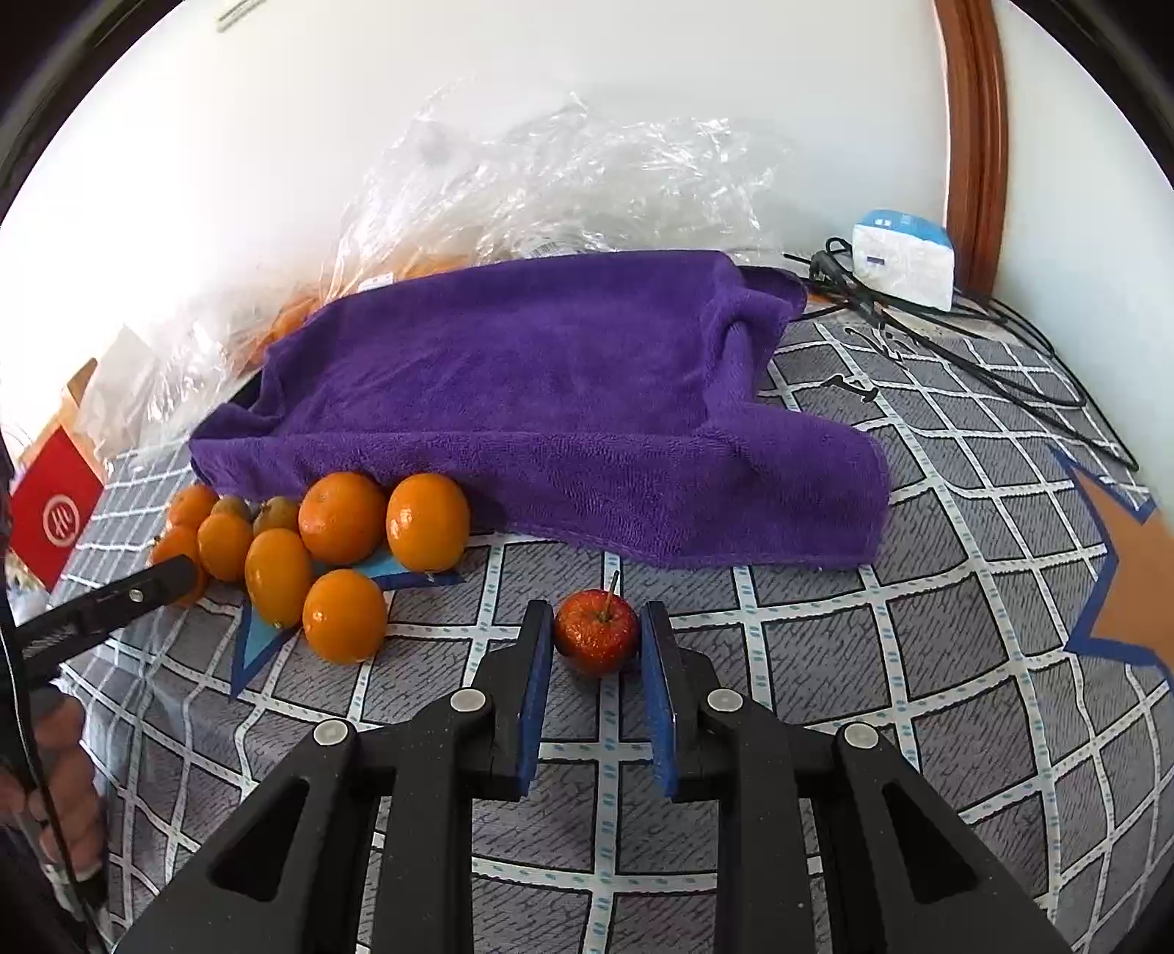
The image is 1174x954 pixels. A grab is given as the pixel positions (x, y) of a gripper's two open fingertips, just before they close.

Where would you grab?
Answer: [[293, 654], [422, 590]]

